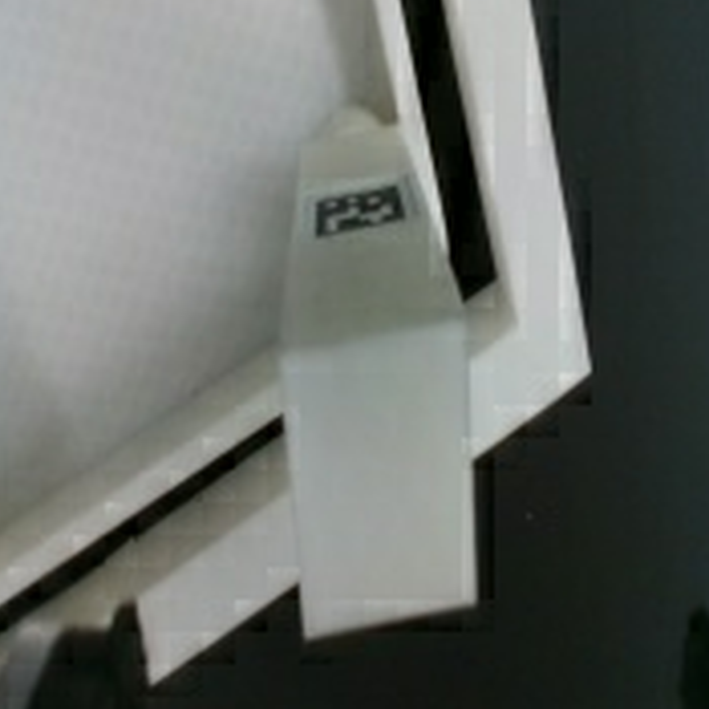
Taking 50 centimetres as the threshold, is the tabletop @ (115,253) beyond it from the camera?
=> no
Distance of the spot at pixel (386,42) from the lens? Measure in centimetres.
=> roughly 19.2 centimetres
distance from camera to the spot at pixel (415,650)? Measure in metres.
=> roughly 0.271 metres
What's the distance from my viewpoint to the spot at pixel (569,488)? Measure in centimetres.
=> roughly 25.8 centimetres
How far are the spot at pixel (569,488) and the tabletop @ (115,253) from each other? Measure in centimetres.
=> roughly 18.1 centimetres
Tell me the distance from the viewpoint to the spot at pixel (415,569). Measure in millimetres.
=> roughly 112 millimetres
